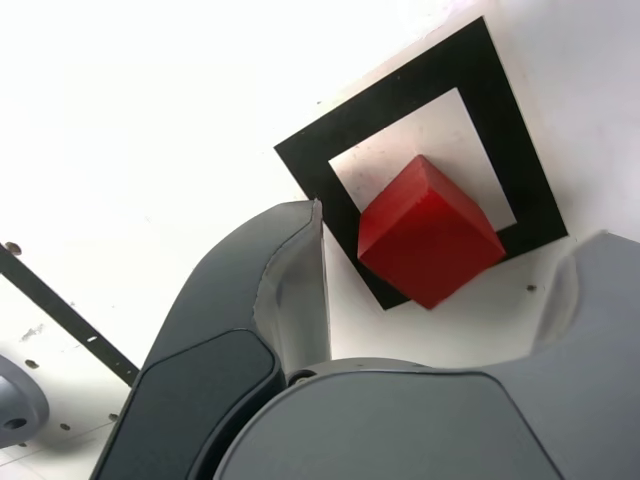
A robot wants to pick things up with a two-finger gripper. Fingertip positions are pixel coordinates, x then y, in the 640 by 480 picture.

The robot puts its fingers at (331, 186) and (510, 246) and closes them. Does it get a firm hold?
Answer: Yes

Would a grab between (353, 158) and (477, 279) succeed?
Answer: Yes

